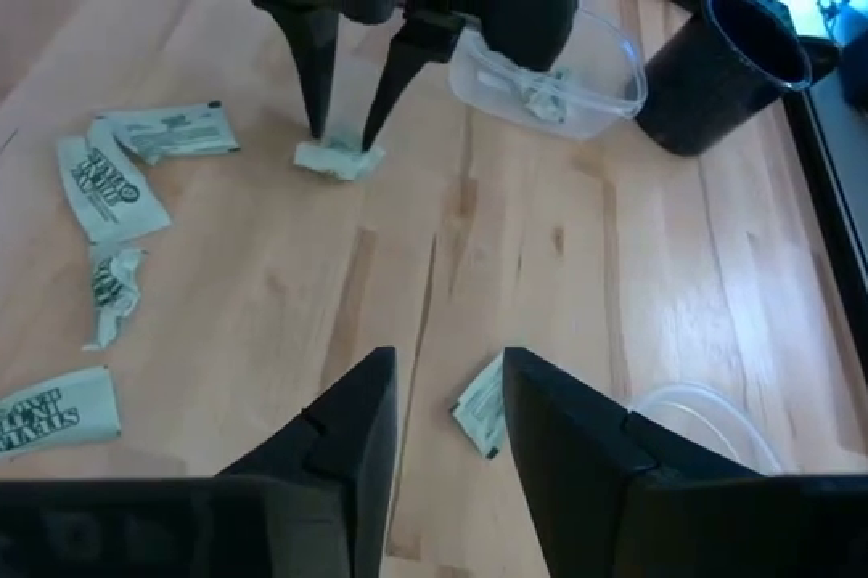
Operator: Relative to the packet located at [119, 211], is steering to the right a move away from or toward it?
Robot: Away from.
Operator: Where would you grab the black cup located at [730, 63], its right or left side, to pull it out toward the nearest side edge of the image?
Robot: Right.
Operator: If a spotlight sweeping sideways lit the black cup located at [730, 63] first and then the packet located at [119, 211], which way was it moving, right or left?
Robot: Left.
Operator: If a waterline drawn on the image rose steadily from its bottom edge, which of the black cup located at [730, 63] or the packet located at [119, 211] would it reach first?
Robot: The packet.
